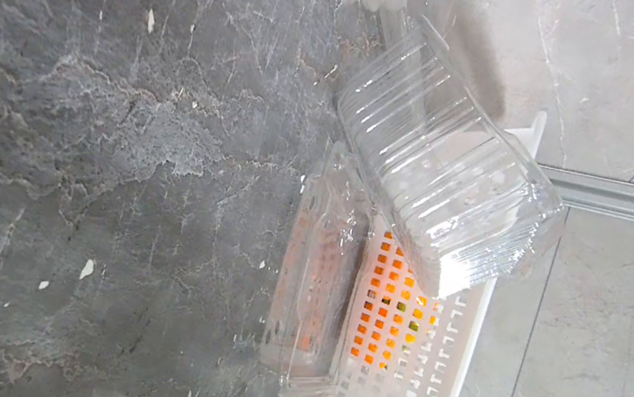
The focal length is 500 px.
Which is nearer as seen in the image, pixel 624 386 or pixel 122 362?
pixel 122 362

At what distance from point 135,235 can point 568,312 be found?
70.9cm

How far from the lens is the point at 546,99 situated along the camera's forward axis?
61.6cm

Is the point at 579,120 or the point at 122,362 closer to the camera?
the point at 122,362

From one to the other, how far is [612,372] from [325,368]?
426 mm

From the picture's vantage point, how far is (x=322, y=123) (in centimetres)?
30.0

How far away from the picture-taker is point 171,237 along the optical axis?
17.3cm

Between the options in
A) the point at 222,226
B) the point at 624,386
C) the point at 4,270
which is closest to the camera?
the point at 4,270

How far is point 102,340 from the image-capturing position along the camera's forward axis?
14.7cm

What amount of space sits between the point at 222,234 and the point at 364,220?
0.26 meters

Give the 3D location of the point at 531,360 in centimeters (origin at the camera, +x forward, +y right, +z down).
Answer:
(73.9, 26.3, 20.0)

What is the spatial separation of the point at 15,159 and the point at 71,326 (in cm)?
5.4

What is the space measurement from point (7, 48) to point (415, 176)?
0.22 meters

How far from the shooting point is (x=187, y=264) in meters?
0.19

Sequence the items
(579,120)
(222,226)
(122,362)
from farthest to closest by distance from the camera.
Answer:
(579,120) → (222,226) → (122,362)

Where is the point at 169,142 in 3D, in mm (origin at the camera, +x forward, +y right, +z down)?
(159, -49, -17)

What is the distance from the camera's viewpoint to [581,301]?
29.42 inches

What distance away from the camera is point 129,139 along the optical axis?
13.9 cm

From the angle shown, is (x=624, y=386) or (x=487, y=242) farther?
(x=624, y=386)

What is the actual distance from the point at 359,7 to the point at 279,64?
0.10 meters

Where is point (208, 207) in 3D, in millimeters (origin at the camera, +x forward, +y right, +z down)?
(194, -44, 3)

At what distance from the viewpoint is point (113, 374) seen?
0.516ft

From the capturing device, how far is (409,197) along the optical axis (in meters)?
0.28
